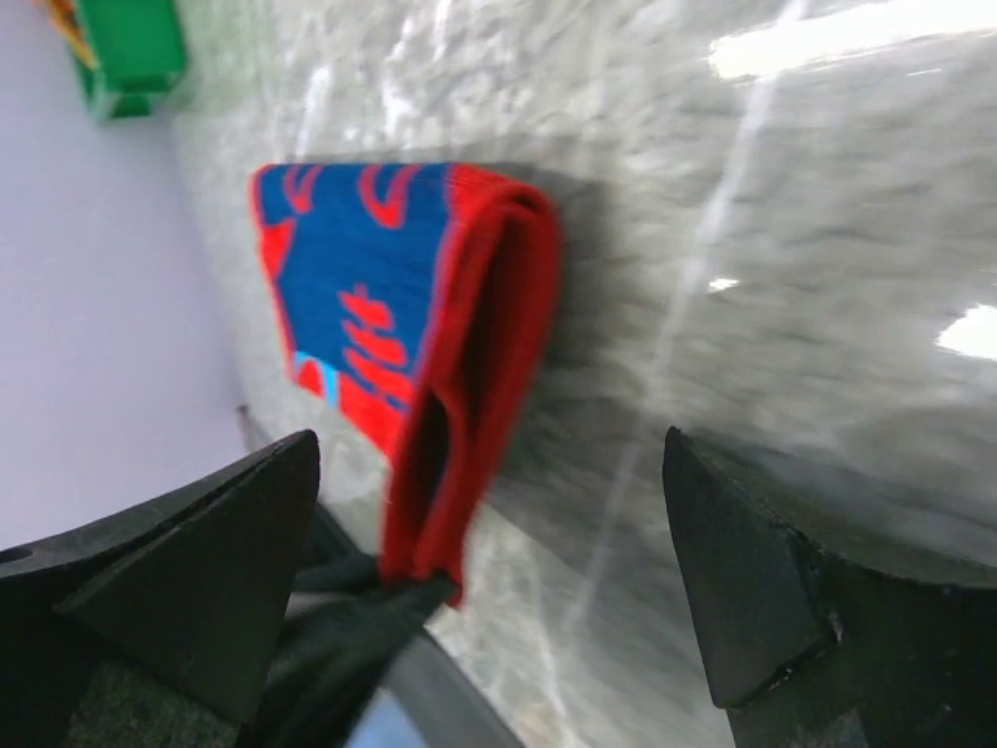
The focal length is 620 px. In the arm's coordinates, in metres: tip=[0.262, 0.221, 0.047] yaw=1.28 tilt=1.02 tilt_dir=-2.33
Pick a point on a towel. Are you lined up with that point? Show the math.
Towel: pixel (413, 273)
Going straight down, the gripper lands at: (605, 401)
Gap right in the image ≈ -0.076 m
Gap up in the image ≈ 0.019 m
Image right, in the arm's axes = (cos(yaw), sin(yaw)) = (cos(1.28), sin(1.28)) = (0.287, 0.958)
Image up, in the arm's axes = (-sin(yaw), cos(yaw)) = (-0.958, 0.287)
Move = gap right × image right + gap up × image up = -0.076 × (0.287, 0.958) + 0.019 × (-0.958, 0.287) = (-0.040, -0.067) m
Goal = tip + move = (0.262, 0.221) + (-0.040, -0.067) = (0.222, 0.154) m
Length of the move = √((-0.040)² + (-0.067)²) = 0.078 m
Lined up (within 0.02 m)? 0.078 ≥ 0.02, so no
